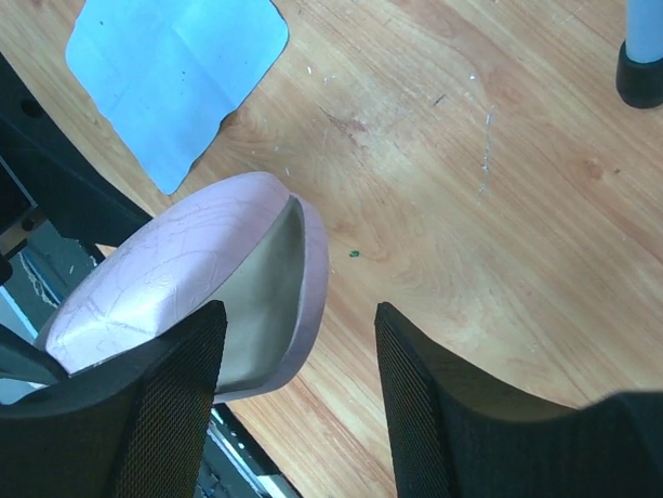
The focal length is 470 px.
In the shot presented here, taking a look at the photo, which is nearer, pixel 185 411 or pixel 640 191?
pixel 185 411

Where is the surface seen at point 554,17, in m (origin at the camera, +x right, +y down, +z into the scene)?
(0.089, -0.092, 0.187)

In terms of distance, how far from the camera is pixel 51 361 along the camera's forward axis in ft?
0.485

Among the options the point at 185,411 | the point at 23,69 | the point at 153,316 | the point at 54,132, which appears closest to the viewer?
the point at 185,411

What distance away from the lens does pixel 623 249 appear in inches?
7.65

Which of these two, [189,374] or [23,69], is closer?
[189,374]

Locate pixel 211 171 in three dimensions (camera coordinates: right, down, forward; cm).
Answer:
(-7.4, -4.8, 28.4)

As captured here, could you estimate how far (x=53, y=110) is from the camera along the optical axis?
1.117 ft

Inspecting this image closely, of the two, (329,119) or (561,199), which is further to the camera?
(329,119)

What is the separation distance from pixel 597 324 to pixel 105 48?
32.8 cm

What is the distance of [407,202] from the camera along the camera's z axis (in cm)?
23.2

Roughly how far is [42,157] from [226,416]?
8.56 inches

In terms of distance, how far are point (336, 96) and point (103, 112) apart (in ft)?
0.589

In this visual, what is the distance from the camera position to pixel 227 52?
259 millimetres

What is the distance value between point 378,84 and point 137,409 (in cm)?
19.1

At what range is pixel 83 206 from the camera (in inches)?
7.78

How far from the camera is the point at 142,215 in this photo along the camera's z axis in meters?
0.190

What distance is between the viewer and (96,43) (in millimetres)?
304

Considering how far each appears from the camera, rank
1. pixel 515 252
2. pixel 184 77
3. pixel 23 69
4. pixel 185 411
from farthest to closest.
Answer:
pixel 23 69 → pixel 184 77 → pixel 515 252 → pixel 185 411

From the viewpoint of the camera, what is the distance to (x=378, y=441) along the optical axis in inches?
10.72

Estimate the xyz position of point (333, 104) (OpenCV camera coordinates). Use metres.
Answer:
(0.001, -0.074, 0.238)

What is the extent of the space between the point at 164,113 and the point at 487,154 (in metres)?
0.197

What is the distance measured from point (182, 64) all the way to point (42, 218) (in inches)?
4.74
